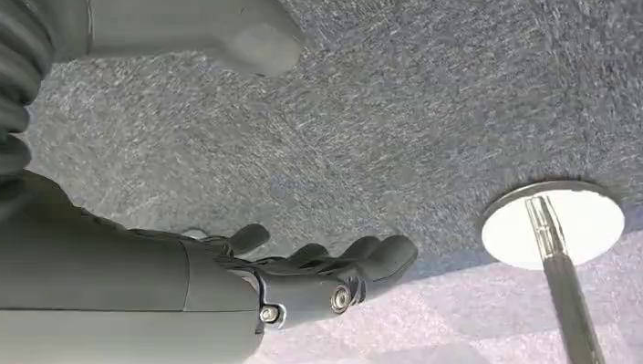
The spot at pixel (381, 41) has a depth from the camera of 67.0 centimeters.
The distance between the lens and the spot at pixel (501, 45) is 65.0 centimeters.
The camera is separated from the spot at pixel (112, 151) by 94.5 centimeters.
The range from the camera to the spot at pixel (501, 316) is 121.5 centimeters.
The z-distance from the camera to the spot at pixel (462, 303) is 119.7 centimeters.
distance from the spot at pixel (381, 41) to the spot at pixel (501, 45) is roughly 19.4 centimeters
